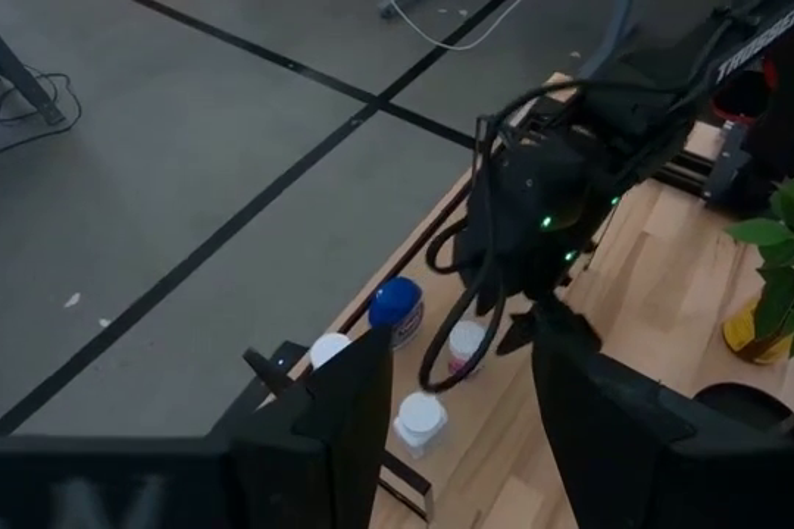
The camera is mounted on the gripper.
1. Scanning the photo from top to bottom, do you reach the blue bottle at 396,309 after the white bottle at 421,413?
No.
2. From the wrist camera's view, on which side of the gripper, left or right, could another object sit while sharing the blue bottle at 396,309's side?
Left.
